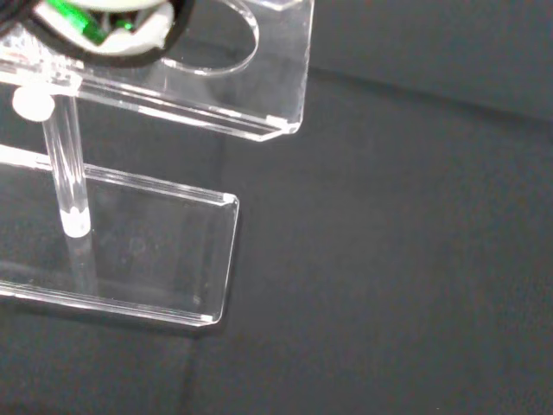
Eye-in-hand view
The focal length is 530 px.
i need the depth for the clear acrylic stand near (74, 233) 0.330 meters
